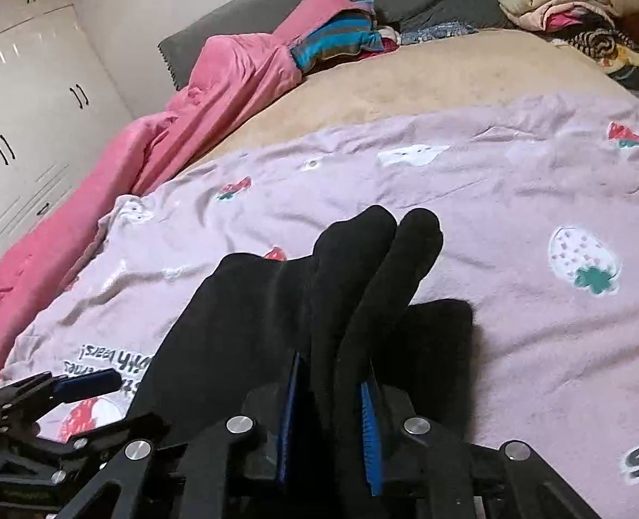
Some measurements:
Comparing the spot at (402,48) and the spot at (505,240), the smaller distance from the camera belongs to the spot at (505,240).
The spot at (74,320) lies at a distance from the spot at (361,492) of about 51.0 cm.
The depth at the spot at (361,492) is 7.8 cm.
The z-distance from the camera to the spot at (493,421) is 14.9 cm.
For the spot at (83,64) versus the spot at (354,253), closer to the camera is the spot at (354,253).
The camera sees the spot at (74,320) at a depth of 40.6 cm.
